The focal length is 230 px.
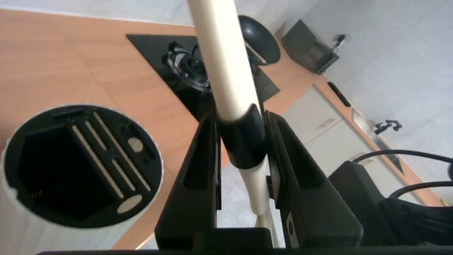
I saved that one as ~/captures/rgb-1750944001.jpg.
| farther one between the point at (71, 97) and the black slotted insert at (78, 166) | point at (71, 97) |
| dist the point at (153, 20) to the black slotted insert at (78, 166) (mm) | 799 |
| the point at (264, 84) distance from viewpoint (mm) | 994 |
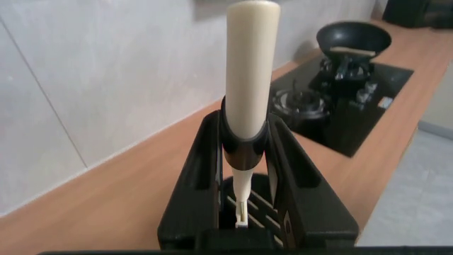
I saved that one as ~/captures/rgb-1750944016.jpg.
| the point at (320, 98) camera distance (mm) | 794 |
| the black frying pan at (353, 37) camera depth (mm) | 896 |
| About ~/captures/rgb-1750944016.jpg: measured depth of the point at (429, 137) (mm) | 1651 |
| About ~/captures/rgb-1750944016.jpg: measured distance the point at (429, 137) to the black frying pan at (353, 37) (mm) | 1319 |
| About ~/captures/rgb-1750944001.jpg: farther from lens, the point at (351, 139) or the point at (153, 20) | point at (351, 139) |
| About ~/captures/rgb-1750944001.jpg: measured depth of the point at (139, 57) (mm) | 683 |
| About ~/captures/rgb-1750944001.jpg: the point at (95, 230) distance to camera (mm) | 188 |
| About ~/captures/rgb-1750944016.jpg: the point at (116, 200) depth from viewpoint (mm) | 511 |
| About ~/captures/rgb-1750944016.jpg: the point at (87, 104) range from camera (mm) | 543 |
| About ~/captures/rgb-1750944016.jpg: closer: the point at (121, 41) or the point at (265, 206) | point at (265, 206) |
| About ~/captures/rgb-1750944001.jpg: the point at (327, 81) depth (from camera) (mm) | 1574 |
